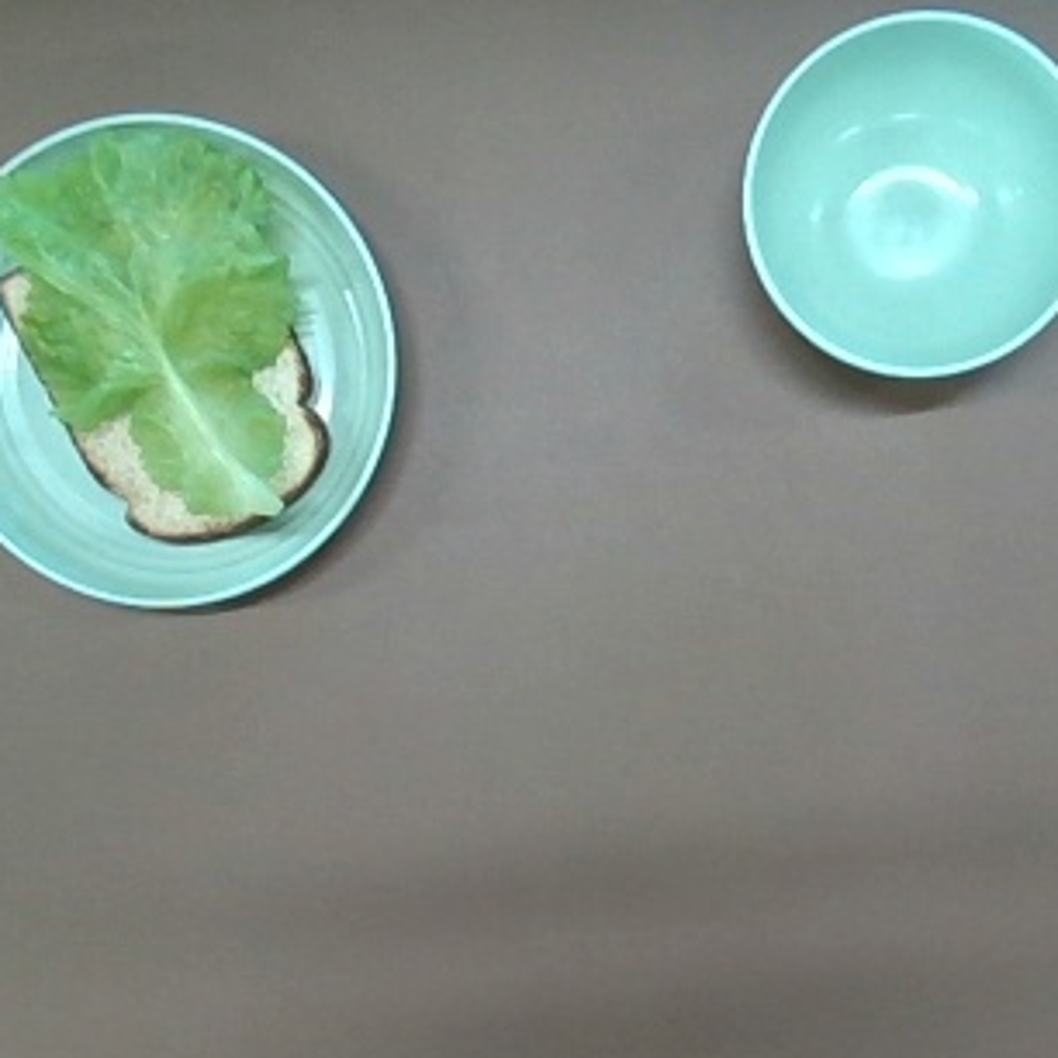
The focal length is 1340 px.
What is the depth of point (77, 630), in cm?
58.4
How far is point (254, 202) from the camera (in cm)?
54.0
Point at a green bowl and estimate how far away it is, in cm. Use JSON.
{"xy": [921, 184], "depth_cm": 53.9}
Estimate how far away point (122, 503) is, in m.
0.565
